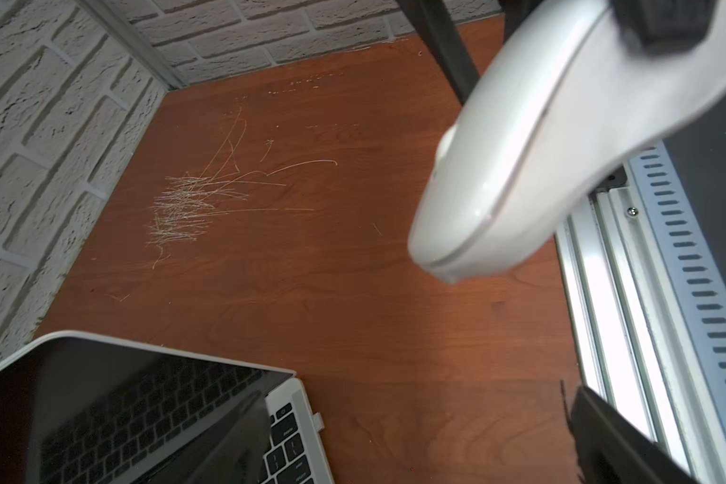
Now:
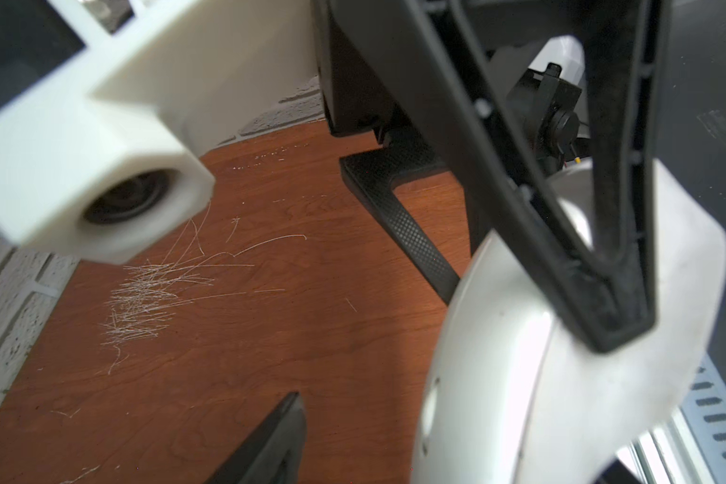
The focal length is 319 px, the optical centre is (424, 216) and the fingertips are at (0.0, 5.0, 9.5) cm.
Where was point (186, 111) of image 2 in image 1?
out of view
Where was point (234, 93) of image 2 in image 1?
out of view
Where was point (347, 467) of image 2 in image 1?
[365, 367]
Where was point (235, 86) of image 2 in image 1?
out of view
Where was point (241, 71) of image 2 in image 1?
out of view
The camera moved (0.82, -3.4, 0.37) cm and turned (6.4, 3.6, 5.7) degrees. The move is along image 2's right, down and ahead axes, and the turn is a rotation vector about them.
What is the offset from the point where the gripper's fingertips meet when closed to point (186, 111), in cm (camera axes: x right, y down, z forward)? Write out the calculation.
Match in image 1: out of view, so can't triangulate
Depth by eye: about 7.7 cm
Right of the camera = (x - centre x) * depth / focal length = (186 - 424) * 7.7 / 319 = -5.7 cm
Down from the camera = (y - centre y) * depth / focal length = (111 - 216) * 7.7 / 319 = -2.5 cm
Offset = (right, down, depth) - fingertips = (-5.7, -2.5, 7.7) - (0.0, 5.0, 9.5) = (-5.7, -7.5, -1.8) cm
Would closing now pinch that exact spot? no
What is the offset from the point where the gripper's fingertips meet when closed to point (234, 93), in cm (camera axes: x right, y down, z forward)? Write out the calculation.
Match in image 1: out of view, so can't triangulate
Depth by eye: about 8.4 cm
Right of the camera: about -5.0 cm
Down from the camera: about -3.0 cm
Offset = (right, down, depth) - fingertips = (-5.0, -3.0, 8.4) - (0.0, 5.0, 9.5) = (-5.0, -8.0, -1.1) cm
Would closing now pinch that exact spot? no
